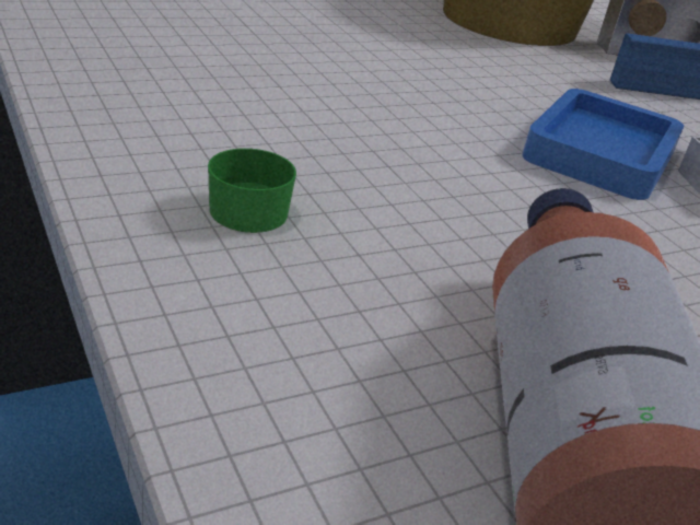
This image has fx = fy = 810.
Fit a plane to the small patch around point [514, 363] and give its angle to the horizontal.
approx. 78°

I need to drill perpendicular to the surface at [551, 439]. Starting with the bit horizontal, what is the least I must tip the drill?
approx. 33°

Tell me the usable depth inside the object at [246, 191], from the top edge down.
approx. 0.019 m

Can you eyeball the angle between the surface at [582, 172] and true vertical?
approx. 0°

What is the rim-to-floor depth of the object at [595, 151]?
approx. 0.011 m

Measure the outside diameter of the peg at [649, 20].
approx. 0.030 m

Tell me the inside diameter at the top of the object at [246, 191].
approx. 0.041 m

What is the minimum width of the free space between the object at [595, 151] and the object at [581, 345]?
approx. 0.116 m

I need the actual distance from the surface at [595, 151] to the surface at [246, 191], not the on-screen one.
approx. 0.226 m

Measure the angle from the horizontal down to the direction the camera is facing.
approx. 33°

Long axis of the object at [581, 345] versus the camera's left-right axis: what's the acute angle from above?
approx. 85°

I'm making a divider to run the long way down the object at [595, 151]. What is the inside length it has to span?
approx. 0.089 m

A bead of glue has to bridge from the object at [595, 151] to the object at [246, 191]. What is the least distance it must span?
approx. 0.171 m

